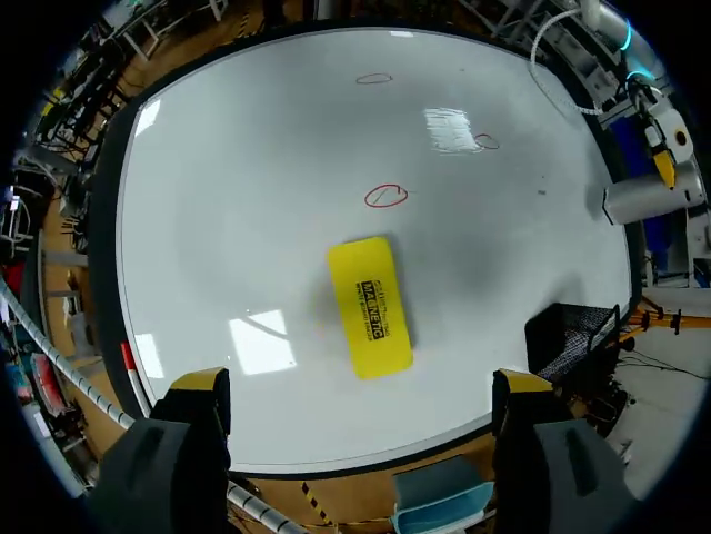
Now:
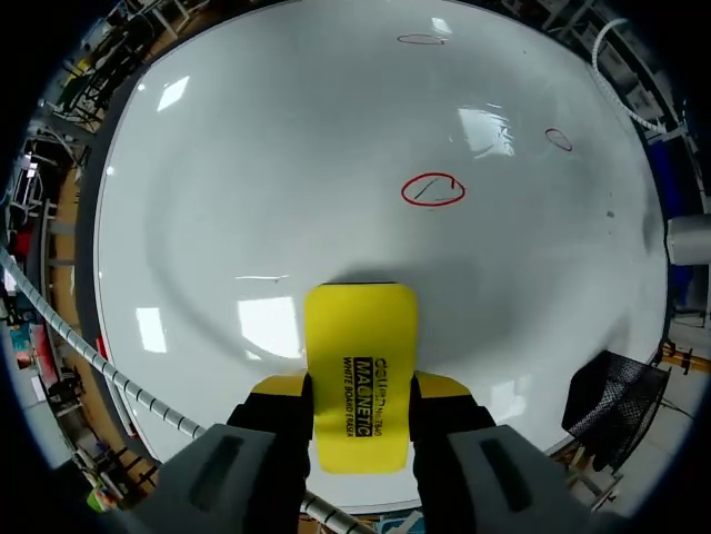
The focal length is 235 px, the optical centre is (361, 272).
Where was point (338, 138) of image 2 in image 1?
[319, 166]
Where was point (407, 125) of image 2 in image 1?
[366, 151]
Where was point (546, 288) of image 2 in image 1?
[484, 255]
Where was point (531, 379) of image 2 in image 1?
[487, 328]
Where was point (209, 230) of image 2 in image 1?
[231, 237]
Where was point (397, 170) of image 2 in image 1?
[361, 185]
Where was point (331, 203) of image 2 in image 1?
[318, 211]
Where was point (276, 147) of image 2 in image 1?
[275, 174]
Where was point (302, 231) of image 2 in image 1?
[301, 232]
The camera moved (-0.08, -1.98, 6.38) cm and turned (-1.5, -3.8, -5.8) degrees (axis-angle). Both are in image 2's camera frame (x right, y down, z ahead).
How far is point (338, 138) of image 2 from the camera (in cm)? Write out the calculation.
In image 1: (319, 166)
Lens distortion: too large to triangulate
Depth by eye ≈ 13.0 cm
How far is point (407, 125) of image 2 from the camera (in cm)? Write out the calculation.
In image 1: (366, 151)
Lens distortion: too large to triangulate
Depth by eye ≈ 12.9 cm
